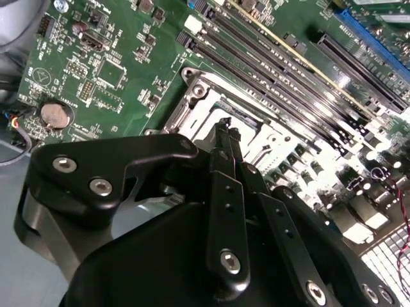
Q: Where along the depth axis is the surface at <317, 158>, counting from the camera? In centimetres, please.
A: Roughly 21.6 centimetres
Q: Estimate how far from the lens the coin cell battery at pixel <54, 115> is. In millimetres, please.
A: Roughly 184 millimetres
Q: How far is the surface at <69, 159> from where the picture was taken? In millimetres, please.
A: Roughly 74 millimetres
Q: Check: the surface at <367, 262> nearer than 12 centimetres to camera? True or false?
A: False
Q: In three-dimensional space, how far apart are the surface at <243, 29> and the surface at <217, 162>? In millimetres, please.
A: Roughly 100 millimetres
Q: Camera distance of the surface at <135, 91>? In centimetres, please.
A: Roughly 18.3 centimetres
